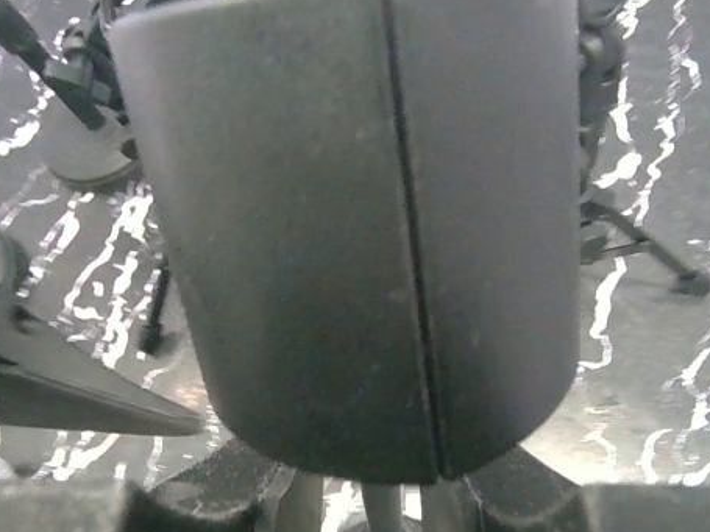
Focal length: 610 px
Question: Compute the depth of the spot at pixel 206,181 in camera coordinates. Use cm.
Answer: Close to 6.7 cm.

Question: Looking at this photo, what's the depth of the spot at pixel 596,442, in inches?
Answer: The depth is 13.7 in.

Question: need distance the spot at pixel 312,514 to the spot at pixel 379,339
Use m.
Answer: About 0.046 m, straight-line.

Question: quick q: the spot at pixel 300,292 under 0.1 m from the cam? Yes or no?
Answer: Yes.

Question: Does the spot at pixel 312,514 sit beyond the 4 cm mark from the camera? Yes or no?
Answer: Yes.

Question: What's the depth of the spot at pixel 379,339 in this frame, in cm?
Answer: About 6.9 cm from the camera.

